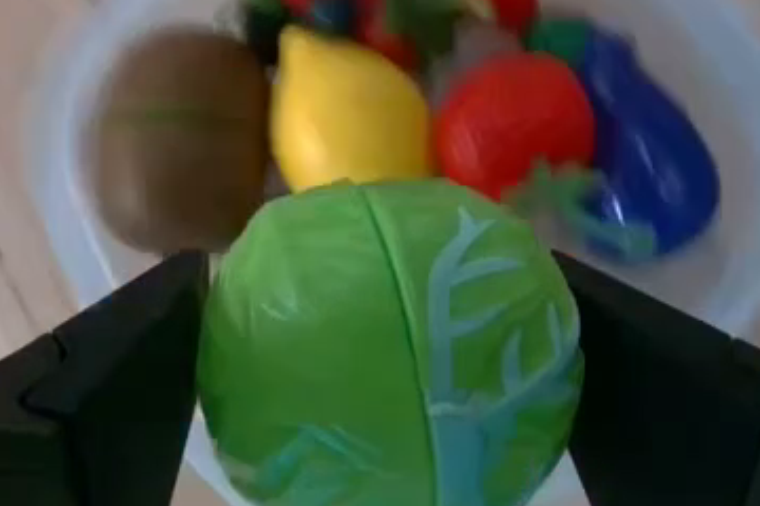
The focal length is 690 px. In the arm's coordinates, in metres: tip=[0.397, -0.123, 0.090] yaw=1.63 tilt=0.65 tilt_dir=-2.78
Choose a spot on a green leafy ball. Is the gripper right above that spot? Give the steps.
Green leafy ball: pixel (389, 351)
Where the gripper would land: (383, 285)
Error right in the picture ≈ 0.005 m
Error up in the picture ≈ -0.010 m
Picture right, in the arm's axes = (cos(yaw), sin(yaw)) = (cos(1.63), sin(1.63)) = (-0.059, 0.998)
Picture up, in the arm's axes = (-sin(yaw), cos(yaw)) = (-0.998, -0.059)
Move = error right × picture right + error up × picture up = 0.005 × (-0.059, 0.998) + (-0.010) × (-0.998, -0.059) = (0.010, 0.006) m
Target = tip + move = (0.397, -0.123) + (0.010, 0.006) = (0.407, -0.117) m
Length of the move = √(0.010² + 0.006²) = 0.012 m
Lined up (within 0.02 m)? 0.012 < 0.02, so yes
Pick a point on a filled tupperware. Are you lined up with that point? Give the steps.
Filled tupperware: pixel (737, 98)
Where the gripper would land: (383, 285)
Error right in the picture ≈ 0.088 m
Error up in the picture ≈ 0.057 m
Picture right, in the arm's axes = (cos(yaw), sin(yaw)) = (cos(1.63), sin(1.63)) = (-0.059, 0.998)
Picture up, in the arm's axes = (-sin(yaw), cos(yaw)) = (-0.998, -0.059)
Move = error right × picture right + error up × picture up = 0.088 × (-0.059, 0.998) + 0.057 × (-0.998, -0.059) = (-0.062, 0.084) m
Target = tip + move = (0.397, -0.123) + (-0.062, 0.084) = (0.335, -0.039) m
Length of the move = √((-0.062)² + 0.084²) = 0.104 m
Lined up (within 0.02 m)? 0.104 ≥ 0.02, so no
